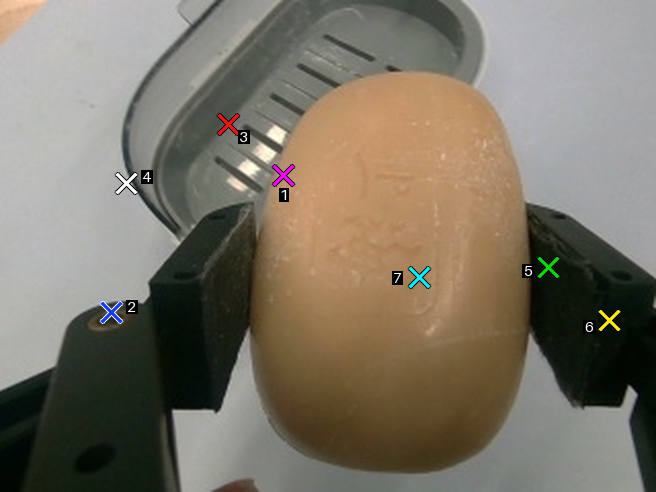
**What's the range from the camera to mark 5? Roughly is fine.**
87mm

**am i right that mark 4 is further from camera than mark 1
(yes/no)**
Yes

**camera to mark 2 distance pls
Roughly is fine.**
77mm

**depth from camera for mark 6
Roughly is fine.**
71mm

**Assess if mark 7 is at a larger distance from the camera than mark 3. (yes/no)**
No

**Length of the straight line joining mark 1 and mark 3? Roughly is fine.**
89mm

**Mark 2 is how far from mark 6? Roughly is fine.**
83mm

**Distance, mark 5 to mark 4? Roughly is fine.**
176mm

